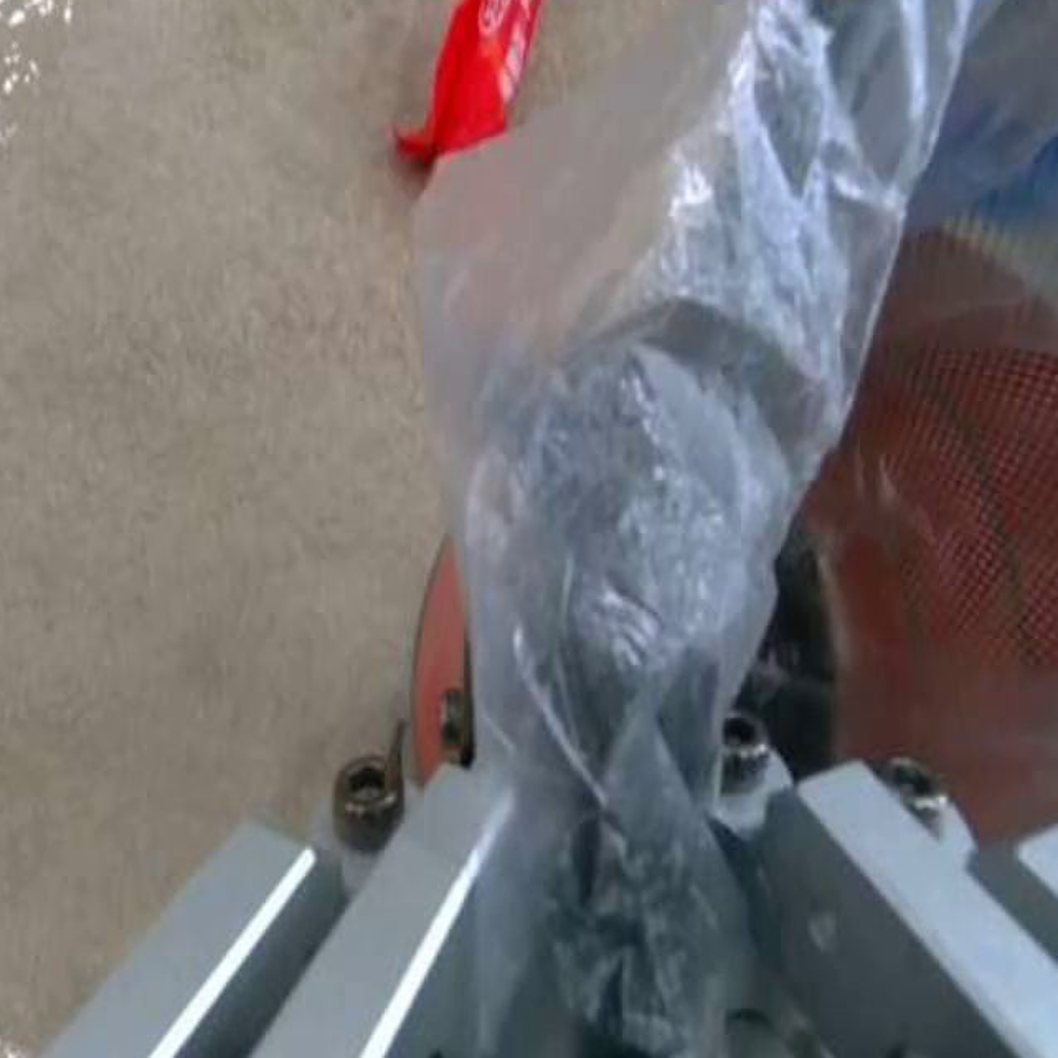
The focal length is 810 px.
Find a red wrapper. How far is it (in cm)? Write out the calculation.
Position in the image: (484, 56)
Edges: (447, 39), (522, 74)
Size in pixels = sqrt((522 - 447)^2 + (74 - 39)^2) = 83 px
Actual size: about 4.6 cm
Depth = focal length * actual size / size in pixels = 810 * 4.6 / 83 = 44.9 cm
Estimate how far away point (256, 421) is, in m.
0.41
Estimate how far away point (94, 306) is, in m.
0.39
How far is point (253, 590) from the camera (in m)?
0.39
